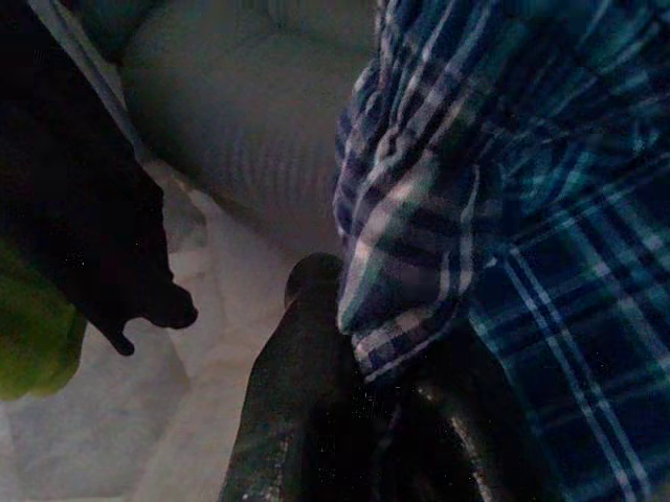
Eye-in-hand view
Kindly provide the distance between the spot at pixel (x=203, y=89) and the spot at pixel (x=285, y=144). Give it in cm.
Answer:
14.6 cm
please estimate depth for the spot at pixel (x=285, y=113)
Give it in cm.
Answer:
48.4 cm
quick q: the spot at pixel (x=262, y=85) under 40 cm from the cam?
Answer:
no
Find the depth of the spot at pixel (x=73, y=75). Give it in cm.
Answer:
55.9 cm
